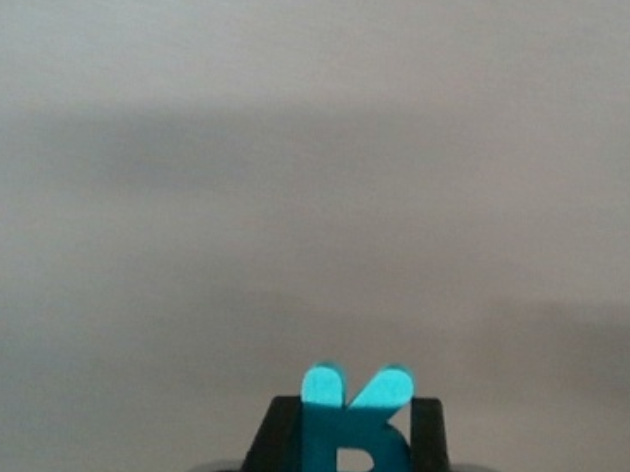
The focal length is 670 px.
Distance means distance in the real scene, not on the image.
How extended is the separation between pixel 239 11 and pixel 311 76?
0.034 meters

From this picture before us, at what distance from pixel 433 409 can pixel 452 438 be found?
105 mm

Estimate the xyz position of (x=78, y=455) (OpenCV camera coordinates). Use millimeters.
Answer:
(-101, 95, 306)

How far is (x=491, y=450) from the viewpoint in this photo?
245mm

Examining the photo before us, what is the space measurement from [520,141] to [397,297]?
71mm

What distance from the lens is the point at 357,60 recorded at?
0.739 ft

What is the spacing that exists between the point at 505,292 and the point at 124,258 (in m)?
0.148

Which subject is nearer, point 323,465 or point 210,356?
point 323,465

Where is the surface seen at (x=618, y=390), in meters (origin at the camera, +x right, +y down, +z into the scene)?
(0.107, 0.055, 0.225)

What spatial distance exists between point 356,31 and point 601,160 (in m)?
0.093

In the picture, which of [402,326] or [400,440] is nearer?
[400,440]

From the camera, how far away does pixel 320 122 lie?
0.770 ft

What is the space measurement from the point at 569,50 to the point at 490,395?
4.91 inches

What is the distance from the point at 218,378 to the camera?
27.4 centimetres

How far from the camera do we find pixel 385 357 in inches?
9.81

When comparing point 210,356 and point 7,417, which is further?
point 7,417

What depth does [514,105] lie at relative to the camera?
0.213 meters

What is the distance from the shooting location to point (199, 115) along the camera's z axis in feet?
0.815

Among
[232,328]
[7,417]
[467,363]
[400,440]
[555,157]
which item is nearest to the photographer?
[400,440]

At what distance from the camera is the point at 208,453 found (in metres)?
0.285

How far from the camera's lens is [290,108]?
23.7 centimetres

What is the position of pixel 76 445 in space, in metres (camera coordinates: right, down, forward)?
(-0.102, 0.090, 0.305)

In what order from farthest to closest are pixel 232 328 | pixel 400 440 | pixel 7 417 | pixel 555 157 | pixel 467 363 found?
pixel 7 417 > pixel 232 328 > pixel 467 363 > pixel 555 157 > pixel 400 440
